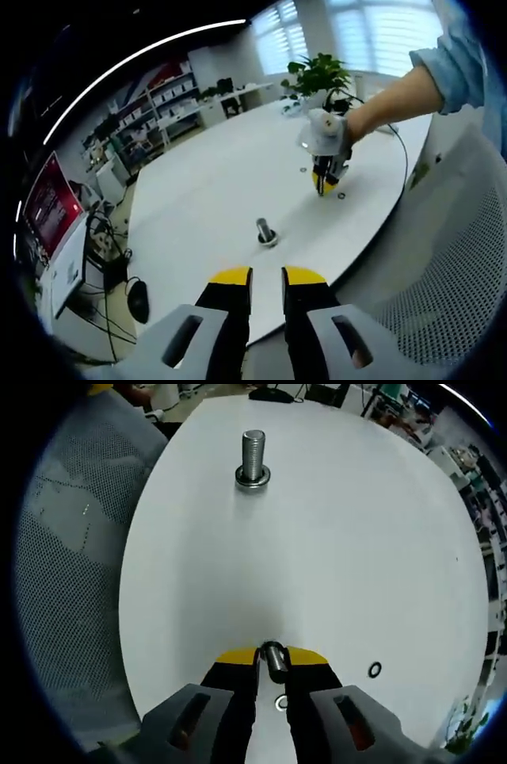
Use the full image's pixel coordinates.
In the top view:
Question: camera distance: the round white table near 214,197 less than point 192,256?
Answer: no

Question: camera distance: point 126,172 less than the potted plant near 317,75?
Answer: no

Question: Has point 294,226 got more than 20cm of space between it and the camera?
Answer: yes

